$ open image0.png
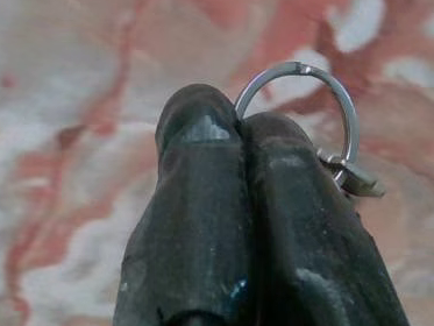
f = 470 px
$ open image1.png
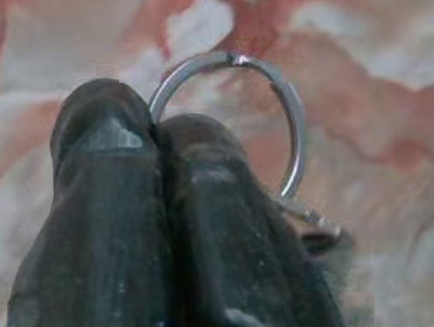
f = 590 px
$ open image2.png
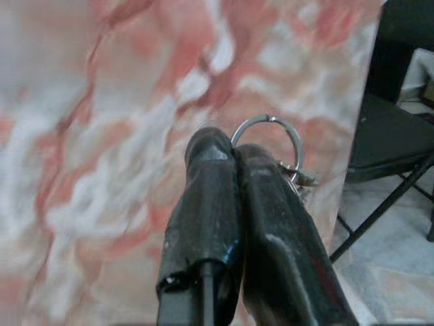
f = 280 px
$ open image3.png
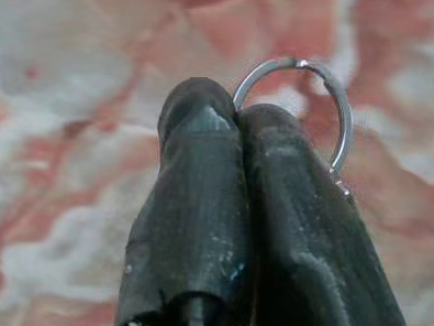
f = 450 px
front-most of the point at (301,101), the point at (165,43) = the point at (165,43)
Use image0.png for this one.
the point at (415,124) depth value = 24.2 centimeters
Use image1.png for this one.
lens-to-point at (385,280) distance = 37.9 centimeters
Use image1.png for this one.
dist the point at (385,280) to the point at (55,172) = 33.0 centimeters
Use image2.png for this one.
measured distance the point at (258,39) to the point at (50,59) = 15.8 centimeters
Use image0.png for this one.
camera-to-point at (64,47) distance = 18.3 centimeters
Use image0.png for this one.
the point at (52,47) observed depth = 18.2 centimeters
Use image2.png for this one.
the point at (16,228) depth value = 25.1 centimeters
